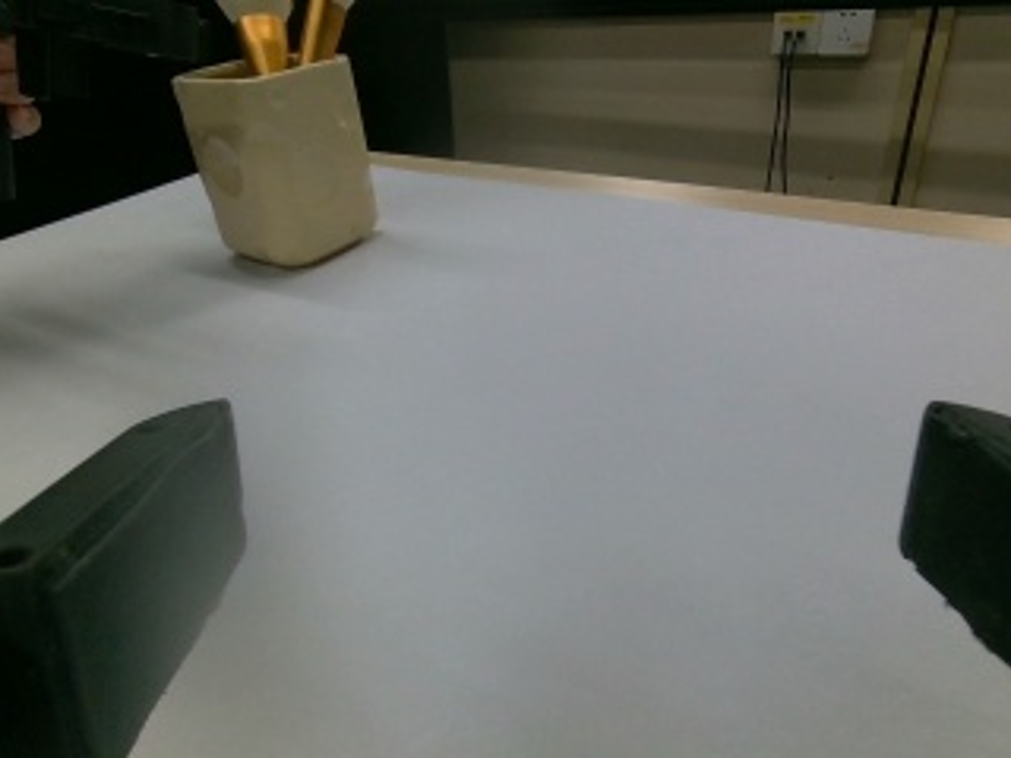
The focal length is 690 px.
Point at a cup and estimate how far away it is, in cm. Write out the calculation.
Location: (273, 124)
Edge pixels: (262, 78), (302, 264)
Span in pixels = √((302 - 262)² + (264 - 78)²) = 190 px
Physical span ≈ 10.2 cm
Distance from the camera = focal length × physical span / span in pixels = 690 × 10.2 / 190 = 37.0 cm
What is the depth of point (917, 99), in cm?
124.3
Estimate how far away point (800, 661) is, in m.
0.17
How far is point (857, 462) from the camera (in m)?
0.23
